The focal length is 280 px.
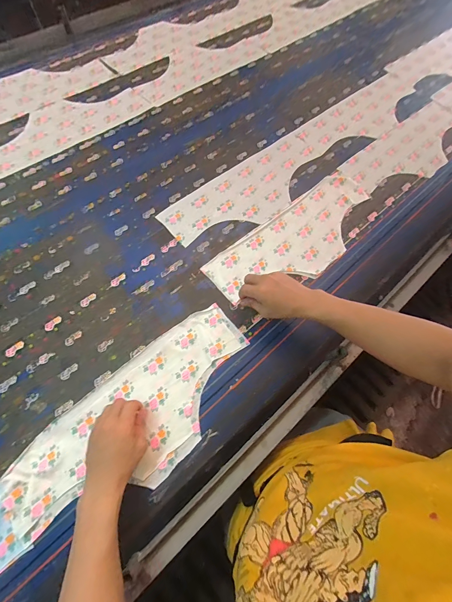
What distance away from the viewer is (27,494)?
441 millimetres

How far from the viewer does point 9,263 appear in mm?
604

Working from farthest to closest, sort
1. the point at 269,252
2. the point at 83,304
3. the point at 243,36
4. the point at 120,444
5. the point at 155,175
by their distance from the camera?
the point at 243,36
the point at 155,175
the point at 269,252
the point at 83,304
the point at 120,444

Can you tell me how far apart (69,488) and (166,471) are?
152 millimetres

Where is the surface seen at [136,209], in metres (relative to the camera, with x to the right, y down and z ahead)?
(-0.211, -0.218, 0.675)

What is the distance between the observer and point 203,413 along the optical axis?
0.51 m

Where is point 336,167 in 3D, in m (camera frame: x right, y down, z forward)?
(0.293, -0.356, 0.758)

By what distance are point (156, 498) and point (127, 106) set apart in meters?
0.97

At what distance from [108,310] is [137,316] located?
61 mm

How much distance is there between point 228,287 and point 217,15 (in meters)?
1.10

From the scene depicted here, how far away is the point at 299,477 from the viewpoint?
413 mm

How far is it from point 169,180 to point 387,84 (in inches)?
29.85

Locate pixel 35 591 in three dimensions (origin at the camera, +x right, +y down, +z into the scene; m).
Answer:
(-0.280, 0.426, 0.416)

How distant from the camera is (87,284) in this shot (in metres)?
0.59

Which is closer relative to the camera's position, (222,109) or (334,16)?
(222,109)

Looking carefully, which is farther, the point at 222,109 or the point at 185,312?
the point at 222,109

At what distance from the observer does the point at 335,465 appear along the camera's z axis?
1.308 feet

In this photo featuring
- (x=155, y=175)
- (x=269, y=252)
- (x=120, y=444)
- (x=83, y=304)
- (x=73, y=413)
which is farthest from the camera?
(x=155, y=175)

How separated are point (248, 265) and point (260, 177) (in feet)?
0.87

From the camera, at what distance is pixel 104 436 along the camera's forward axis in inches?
15.82

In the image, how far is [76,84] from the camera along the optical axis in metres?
0.84

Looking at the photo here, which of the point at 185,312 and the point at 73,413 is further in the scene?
the point at 185,312

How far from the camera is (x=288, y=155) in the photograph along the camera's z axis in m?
0.77
